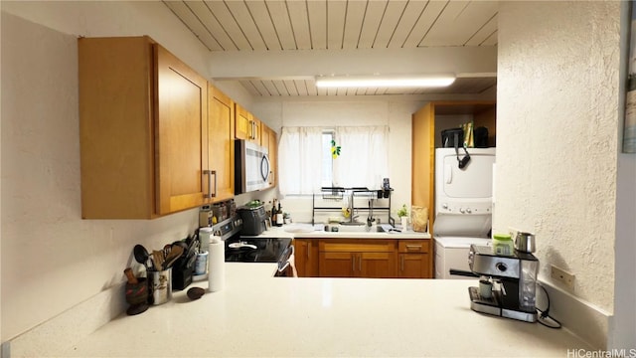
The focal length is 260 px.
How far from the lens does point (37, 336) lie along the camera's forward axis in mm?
874

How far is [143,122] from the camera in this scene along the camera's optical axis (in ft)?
3.26

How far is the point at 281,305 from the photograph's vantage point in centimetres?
123

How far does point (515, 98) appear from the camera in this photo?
1351mm

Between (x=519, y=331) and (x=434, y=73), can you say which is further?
(x=434, y=73)

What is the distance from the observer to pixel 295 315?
114 centimetres

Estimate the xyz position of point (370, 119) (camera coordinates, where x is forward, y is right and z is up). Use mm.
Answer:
(3443, 695, 788)

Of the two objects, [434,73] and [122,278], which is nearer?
[122,278]

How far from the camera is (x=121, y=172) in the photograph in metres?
1.01

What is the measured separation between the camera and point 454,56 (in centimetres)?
213

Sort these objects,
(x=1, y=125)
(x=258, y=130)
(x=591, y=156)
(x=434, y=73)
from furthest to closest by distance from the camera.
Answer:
1. (x=258, y=130)
2. (x=434, y=73)
3. (x=591, y=156)
4. (x=1, y=125)

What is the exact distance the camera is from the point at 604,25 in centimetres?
92

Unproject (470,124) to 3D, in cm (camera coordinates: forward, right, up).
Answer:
(278, 164, 58)

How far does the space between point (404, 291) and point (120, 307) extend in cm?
138

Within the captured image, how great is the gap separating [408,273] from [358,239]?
669 millimetres

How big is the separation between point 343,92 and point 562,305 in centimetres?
283

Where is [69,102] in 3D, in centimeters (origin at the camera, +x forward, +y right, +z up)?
(99, -96, 29)

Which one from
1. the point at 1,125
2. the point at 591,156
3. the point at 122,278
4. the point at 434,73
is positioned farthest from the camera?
the point at 434,73

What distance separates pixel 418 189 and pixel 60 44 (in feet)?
10.4

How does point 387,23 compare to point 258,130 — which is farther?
point 258,130

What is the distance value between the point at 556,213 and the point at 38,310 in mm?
2026

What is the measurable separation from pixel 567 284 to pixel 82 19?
7.47 ft

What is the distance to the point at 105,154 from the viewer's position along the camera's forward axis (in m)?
1.02
